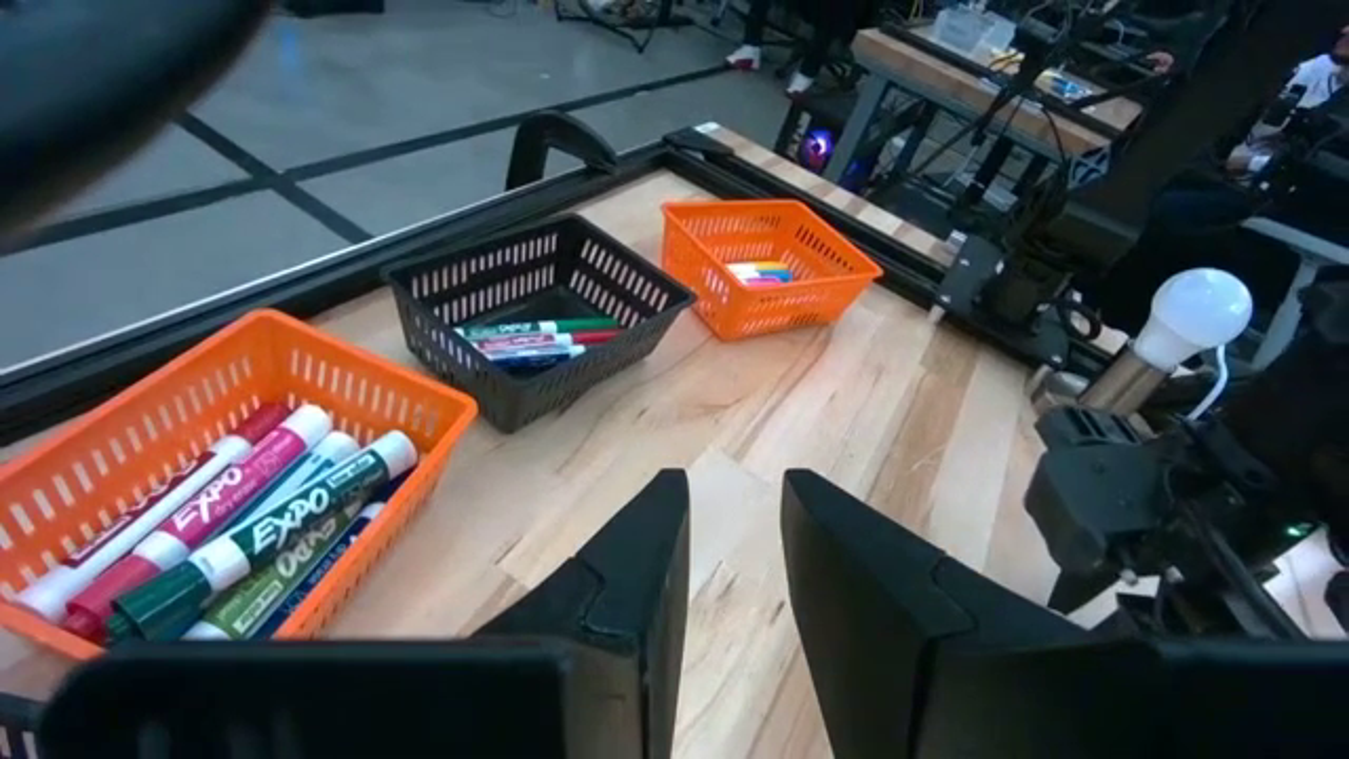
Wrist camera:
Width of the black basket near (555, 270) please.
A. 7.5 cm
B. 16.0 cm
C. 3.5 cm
B
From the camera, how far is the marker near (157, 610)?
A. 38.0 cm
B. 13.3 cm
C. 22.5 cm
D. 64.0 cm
C
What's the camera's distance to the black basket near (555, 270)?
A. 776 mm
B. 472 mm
B
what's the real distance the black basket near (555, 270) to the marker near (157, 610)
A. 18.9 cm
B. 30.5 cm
B
